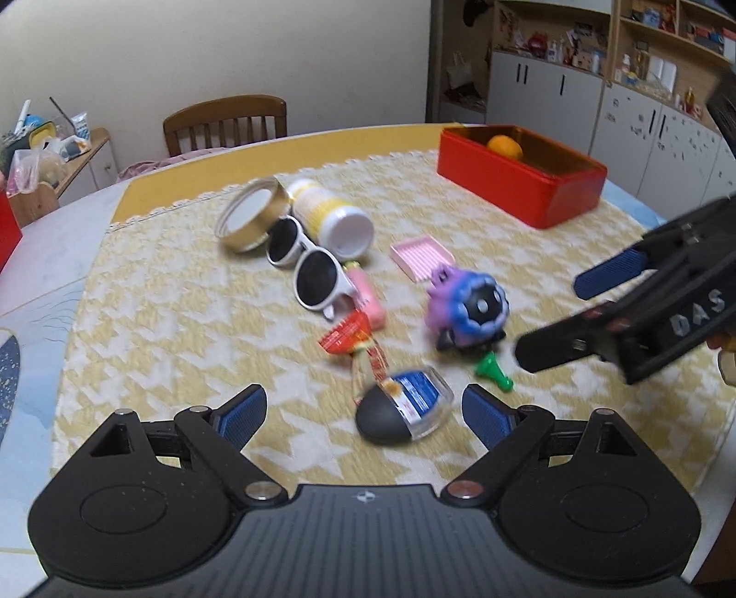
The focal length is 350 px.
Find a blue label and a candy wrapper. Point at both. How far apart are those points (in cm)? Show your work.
Blue label: pixel (420, 391), depth ~ 17.7 cm
Candy wrapper: pixel (351, 337), depth ~ 19.9 cm
Gap in the image plane ~ 4.6 cm
Depth gap = 19.9 - 17.7 = 2.2 cm
Distance = sqrt(gap in the image plane**2 + depth gap**2) = sqrt(4.6**2 + 2.2**2) = 5.1 cm
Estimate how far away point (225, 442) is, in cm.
7.9
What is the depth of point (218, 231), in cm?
29.3
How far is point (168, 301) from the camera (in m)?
0.252
